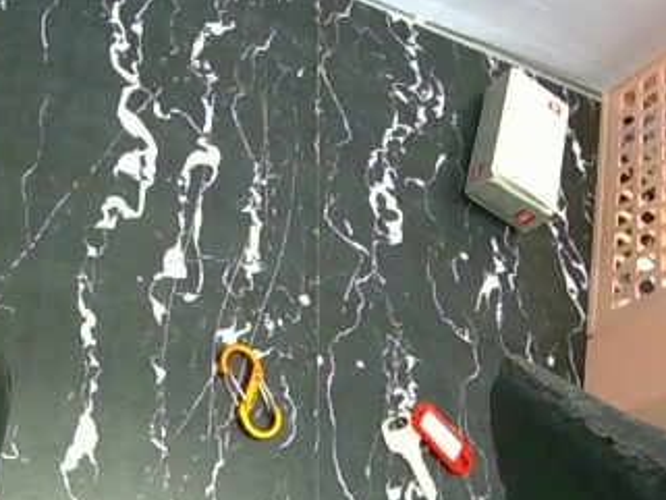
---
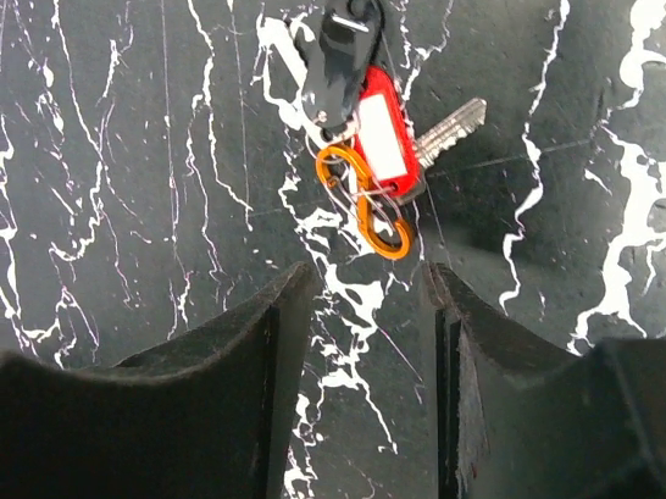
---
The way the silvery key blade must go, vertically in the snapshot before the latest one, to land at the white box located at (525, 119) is up.
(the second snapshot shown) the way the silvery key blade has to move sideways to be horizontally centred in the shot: left.
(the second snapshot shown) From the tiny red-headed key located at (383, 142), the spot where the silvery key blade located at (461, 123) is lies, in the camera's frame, 1.1 inches right, 0.2 inches up and 0.3 inches back.
